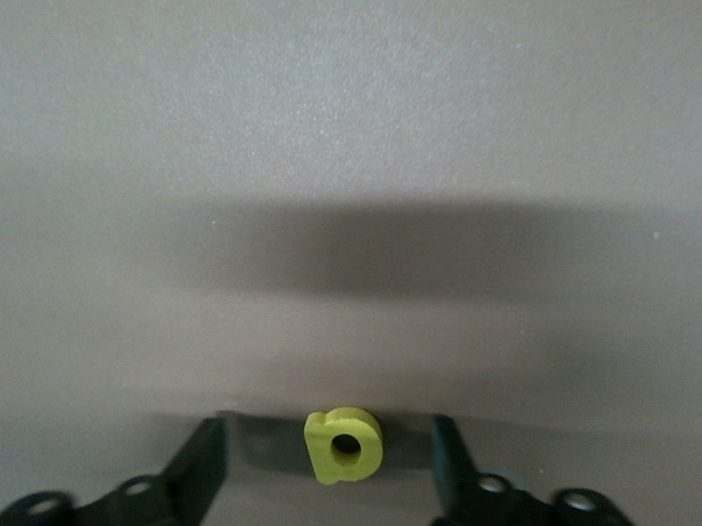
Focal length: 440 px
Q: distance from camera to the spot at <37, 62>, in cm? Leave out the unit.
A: 13.7
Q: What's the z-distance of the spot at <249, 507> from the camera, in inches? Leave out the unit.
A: 6.4
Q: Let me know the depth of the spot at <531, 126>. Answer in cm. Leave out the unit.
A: 13.0
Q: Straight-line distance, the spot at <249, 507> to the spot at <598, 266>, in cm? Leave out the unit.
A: 15.0
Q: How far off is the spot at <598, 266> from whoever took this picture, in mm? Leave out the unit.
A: 136
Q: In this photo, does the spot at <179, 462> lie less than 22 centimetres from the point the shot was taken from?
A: Yes.
